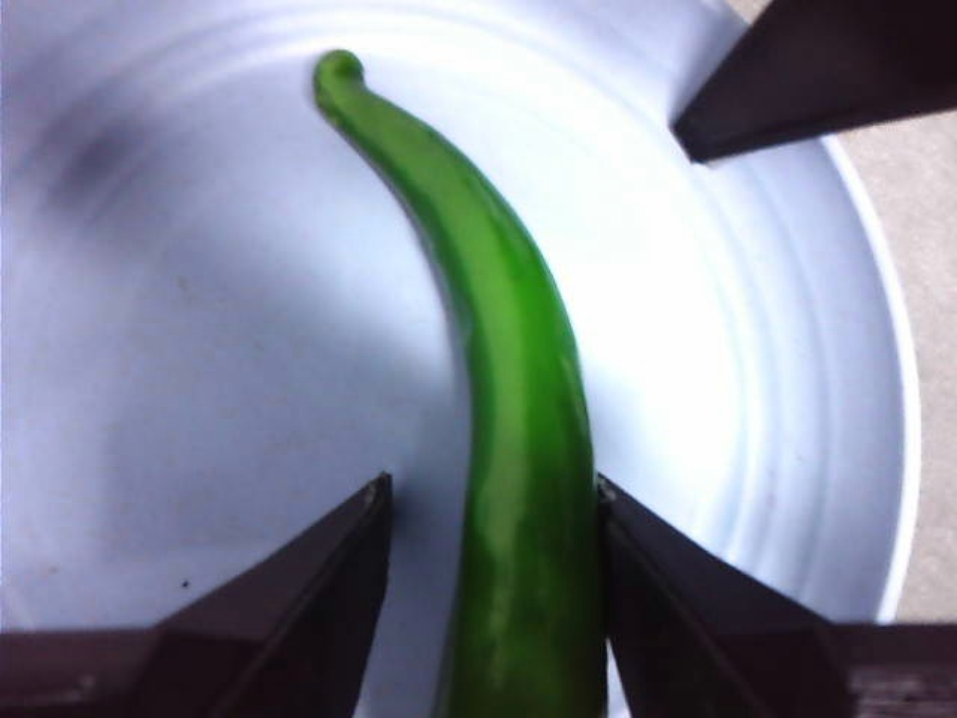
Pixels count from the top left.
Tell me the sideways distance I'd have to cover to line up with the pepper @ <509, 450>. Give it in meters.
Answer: 0.003 m to the right
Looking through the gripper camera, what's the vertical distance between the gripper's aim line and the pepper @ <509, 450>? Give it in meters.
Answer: 0.017 m up
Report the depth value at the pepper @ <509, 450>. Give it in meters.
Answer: 0.115 m
